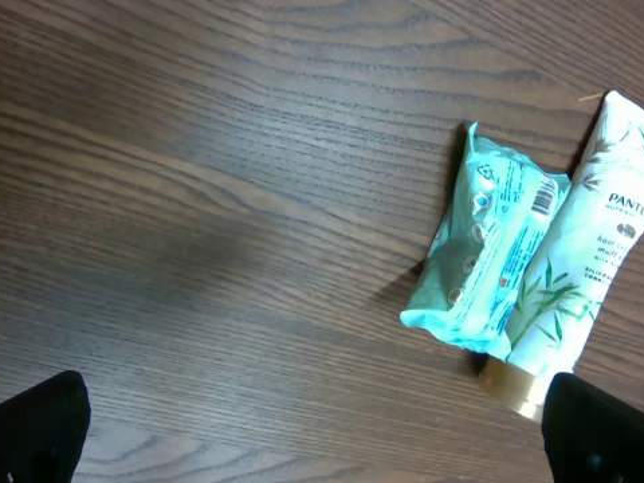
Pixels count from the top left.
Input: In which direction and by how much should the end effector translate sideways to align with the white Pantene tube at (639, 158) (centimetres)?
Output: 21.1 centimetres right.
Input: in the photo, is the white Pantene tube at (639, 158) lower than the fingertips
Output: No.
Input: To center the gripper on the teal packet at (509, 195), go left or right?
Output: Right.
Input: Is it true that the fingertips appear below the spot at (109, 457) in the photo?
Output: No.
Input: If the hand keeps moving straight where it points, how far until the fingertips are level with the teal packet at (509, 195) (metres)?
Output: 0.162 metres.
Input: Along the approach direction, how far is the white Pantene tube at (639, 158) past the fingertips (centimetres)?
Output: 20.1 centimetres.
